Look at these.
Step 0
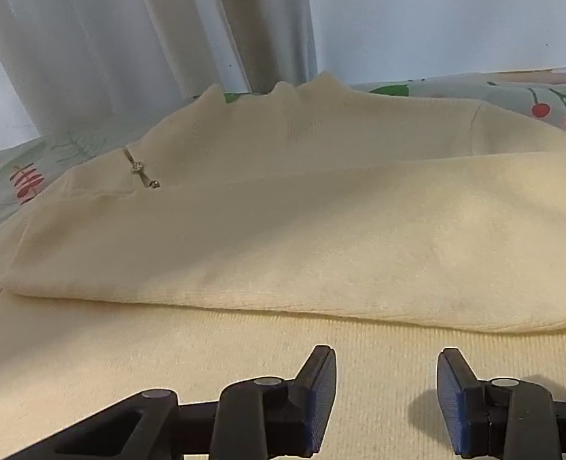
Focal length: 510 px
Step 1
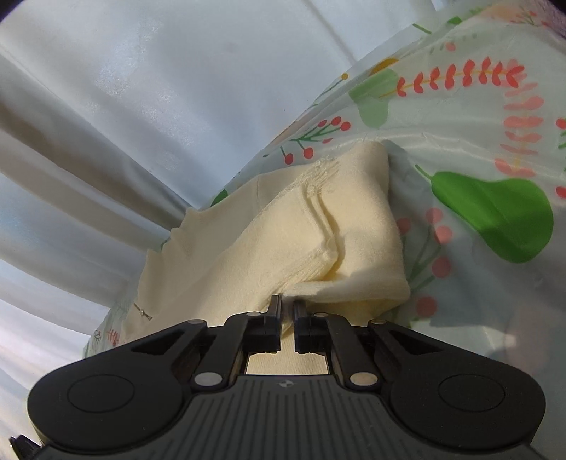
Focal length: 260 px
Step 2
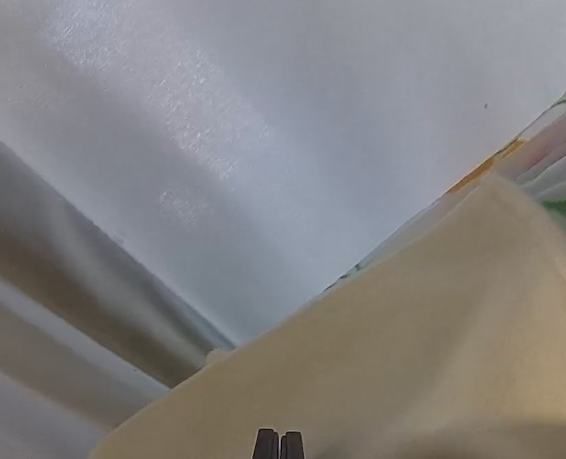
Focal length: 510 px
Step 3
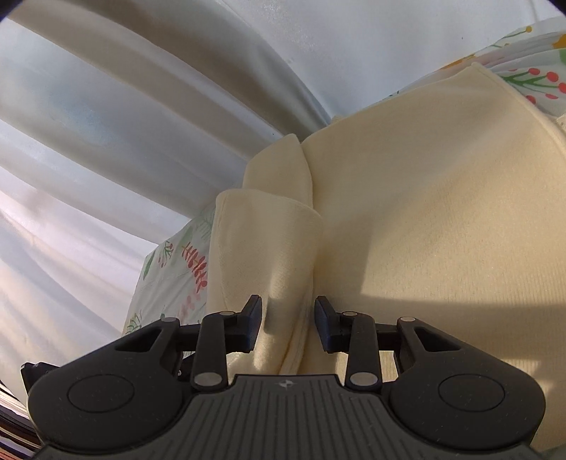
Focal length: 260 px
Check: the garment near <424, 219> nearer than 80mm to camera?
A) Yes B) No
B
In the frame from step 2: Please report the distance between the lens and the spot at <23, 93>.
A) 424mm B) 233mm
B
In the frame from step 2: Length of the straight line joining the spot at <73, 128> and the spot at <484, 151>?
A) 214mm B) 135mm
A
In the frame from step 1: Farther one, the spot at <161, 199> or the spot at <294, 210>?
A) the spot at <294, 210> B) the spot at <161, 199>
B
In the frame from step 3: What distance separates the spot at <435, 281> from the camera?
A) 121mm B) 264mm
A
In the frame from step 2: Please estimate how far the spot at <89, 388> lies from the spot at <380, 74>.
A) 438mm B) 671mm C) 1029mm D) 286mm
D
